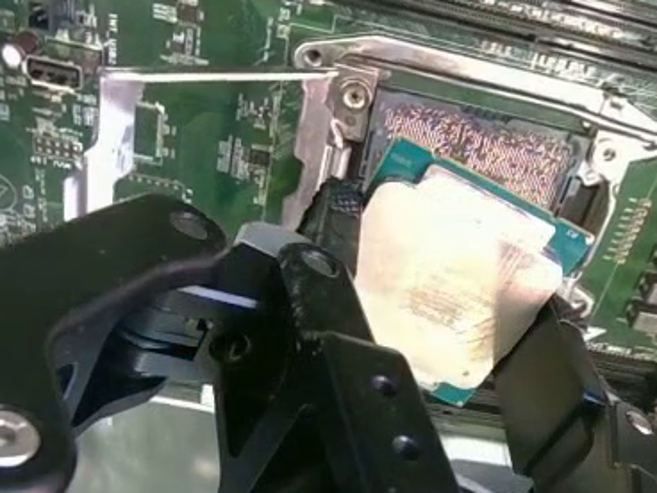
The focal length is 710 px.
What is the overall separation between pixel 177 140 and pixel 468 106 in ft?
0.263

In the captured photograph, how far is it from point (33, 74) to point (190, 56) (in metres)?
0.038

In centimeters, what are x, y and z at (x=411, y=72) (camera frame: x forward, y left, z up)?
(18.5, -2.2, 4.4)

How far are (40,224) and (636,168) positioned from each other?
17.5cm

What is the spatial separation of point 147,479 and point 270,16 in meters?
0.137

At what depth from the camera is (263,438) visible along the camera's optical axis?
0.313 ft

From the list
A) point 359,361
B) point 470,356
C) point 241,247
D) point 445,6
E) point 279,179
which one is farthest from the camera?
point 279,179

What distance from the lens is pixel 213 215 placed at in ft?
0.703

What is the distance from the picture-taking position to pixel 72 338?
0.081m

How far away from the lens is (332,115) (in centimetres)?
18.9

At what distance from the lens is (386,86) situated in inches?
7.34

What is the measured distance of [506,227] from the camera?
135mm

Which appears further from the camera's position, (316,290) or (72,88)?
(72,88)

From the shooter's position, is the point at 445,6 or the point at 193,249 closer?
the point at 193,249

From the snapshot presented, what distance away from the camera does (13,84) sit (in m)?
0.201

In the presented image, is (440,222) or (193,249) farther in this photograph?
(440,222)

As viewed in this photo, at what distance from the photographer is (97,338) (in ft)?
0.288

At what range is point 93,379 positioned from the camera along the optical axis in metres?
0.098

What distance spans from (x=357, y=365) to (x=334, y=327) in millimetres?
12

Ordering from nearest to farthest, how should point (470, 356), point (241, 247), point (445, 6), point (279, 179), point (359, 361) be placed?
point (359, 361), point (241, 247), point (470, 356), point (445, 6), point (279, 179)

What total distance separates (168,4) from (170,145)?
0.122 ft

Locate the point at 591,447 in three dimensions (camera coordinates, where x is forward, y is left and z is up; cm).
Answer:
(10.8, -4.2, -3.2)

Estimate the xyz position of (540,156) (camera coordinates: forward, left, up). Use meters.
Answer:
(0.191, -0.058, 0.025)
